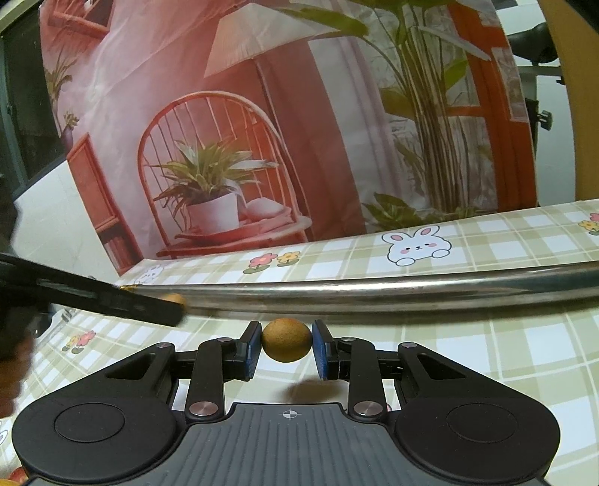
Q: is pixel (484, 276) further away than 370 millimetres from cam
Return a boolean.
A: False
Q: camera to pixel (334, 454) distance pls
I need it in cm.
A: 4.5 centimetres.
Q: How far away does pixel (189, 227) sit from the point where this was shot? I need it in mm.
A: 695 millimetres.
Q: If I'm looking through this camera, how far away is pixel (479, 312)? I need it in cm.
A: 16.6 centimetres.
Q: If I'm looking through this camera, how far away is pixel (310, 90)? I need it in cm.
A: 45.4 centimetres.
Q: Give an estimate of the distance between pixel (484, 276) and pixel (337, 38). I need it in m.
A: 0.477 metres.
